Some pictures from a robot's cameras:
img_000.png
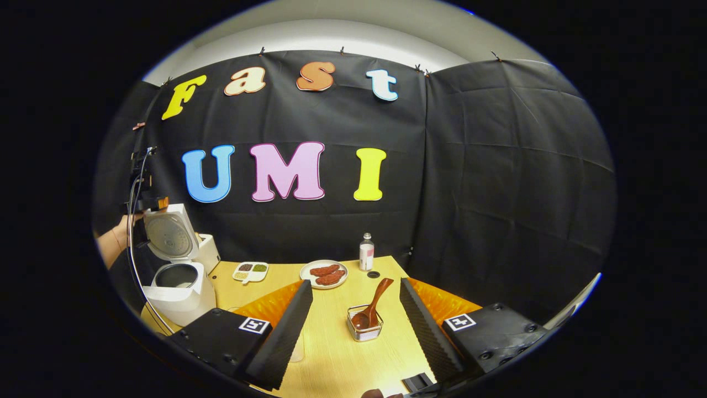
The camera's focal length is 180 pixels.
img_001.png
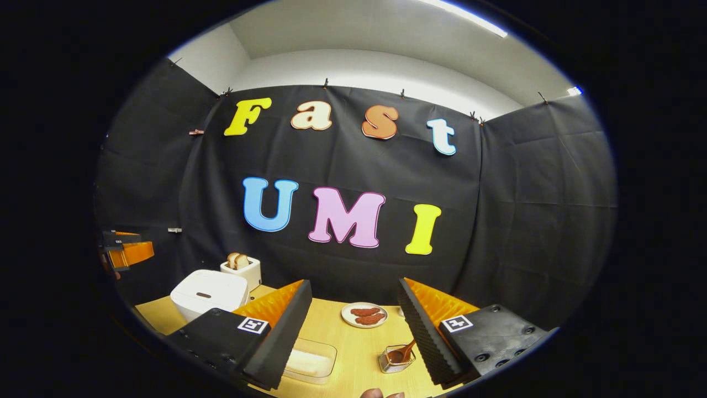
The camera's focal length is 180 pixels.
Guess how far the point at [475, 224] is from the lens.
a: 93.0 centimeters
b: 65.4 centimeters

a: 93.0 centimeters

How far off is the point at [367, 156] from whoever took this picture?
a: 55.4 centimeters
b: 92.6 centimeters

b: 92.6 centimeters

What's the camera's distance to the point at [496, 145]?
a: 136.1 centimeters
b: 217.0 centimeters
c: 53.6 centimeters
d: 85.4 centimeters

d: 85.4 centimeters

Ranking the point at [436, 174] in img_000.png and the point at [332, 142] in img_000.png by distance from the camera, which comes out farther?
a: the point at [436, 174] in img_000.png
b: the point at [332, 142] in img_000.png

a: the point at [436, 174] in img_000.png

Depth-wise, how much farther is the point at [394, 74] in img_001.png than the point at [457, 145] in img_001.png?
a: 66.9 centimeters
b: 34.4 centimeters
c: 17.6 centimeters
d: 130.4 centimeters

c: 17.6 centimeters

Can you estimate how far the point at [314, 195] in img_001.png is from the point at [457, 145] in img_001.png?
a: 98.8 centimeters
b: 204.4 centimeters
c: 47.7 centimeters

a: 98.8 centimeters

